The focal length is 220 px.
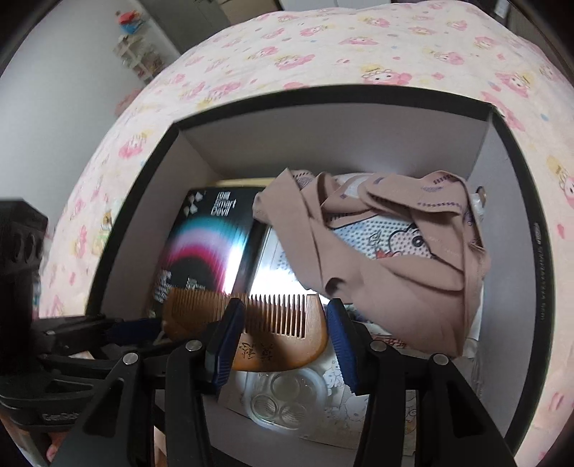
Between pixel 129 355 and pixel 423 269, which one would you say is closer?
pixel 129 355

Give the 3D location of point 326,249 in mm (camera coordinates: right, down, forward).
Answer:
(25, 2, 131)

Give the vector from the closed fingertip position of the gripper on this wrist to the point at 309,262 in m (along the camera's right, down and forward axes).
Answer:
(0.014, -0.027, 0.006)

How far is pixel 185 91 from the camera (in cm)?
46.4

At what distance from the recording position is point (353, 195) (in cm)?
14.8

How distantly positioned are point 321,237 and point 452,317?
9.3 cm

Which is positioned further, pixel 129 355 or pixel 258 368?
pixel 258 368

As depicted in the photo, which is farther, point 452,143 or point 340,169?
point 340,169

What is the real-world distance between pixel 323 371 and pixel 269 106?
0.640 feet

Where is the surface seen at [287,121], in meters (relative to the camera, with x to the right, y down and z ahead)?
(0.003, -0.103, 0.163)

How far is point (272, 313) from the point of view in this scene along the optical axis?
4.76 inches

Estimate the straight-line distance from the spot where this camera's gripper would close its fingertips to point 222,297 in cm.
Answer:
4.1

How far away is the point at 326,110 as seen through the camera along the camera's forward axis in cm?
14.4

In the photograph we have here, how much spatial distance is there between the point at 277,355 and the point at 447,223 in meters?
0.13

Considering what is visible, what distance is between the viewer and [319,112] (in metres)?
0.15

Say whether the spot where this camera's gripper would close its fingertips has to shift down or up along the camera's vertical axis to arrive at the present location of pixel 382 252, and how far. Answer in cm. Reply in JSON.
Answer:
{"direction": "up", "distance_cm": 3.2}

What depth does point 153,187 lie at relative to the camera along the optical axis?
185mm

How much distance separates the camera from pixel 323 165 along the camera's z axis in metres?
0.20

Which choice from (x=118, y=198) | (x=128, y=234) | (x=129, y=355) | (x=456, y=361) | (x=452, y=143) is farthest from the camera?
(x=118, y=198)

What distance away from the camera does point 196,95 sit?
41.2 centimetres

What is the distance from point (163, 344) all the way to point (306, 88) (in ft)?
0.63

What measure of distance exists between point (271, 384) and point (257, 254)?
0.315 ft

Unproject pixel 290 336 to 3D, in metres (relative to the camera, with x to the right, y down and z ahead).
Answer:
(0.003, 0.049, 0.114)

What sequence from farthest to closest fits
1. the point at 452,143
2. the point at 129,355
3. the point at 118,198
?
the point at 118,198
the point at 452,143
the point at 129,355

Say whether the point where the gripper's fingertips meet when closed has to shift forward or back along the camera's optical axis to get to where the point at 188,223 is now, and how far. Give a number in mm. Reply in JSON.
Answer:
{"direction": "forward", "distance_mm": 77}

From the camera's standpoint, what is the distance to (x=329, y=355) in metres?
0.12

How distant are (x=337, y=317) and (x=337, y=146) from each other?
0.467ft
